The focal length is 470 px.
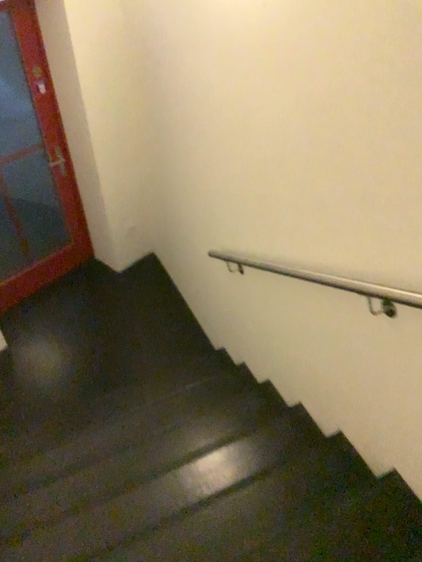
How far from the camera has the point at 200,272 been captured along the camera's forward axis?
10.3 feet

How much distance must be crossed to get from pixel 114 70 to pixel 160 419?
216cm

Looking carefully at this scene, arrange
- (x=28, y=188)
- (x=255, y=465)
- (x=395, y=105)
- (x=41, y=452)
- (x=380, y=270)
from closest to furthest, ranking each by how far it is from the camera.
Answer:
1. (x=395, y=105)
2. (x=380, y=270)
3. (x=255, y=465)
4. (x=41, y=452)
5. (x=28, y=188)

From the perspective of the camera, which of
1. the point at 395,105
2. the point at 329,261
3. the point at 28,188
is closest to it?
the point at 395,105

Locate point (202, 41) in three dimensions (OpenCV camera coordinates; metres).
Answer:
(-0.03, -1.03, 2.08)

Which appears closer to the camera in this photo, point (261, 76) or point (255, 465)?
point (261, 76)

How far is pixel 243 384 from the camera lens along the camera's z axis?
275 cm

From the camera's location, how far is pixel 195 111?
7.81 feet

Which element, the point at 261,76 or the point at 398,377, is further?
the point at 261,76

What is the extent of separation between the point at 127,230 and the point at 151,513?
232 cm

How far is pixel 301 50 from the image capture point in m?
1.46

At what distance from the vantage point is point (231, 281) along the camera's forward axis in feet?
8.73

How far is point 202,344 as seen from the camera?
11.1 feet

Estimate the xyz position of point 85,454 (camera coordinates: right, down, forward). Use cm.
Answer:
(-63, 91, 240)

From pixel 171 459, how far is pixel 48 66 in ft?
8.13

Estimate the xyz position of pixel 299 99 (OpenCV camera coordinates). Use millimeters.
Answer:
(290, -577, 1542)

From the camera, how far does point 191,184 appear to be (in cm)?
277

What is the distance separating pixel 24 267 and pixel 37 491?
200cm

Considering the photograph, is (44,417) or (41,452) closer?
(41,452)

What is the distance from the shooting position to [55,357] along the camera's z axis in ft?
11.1

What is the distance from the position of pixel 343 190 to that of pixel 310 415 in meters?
1.19

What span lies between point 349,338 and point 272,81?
37.7 inches

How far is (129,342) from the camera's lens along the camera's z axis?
345cm
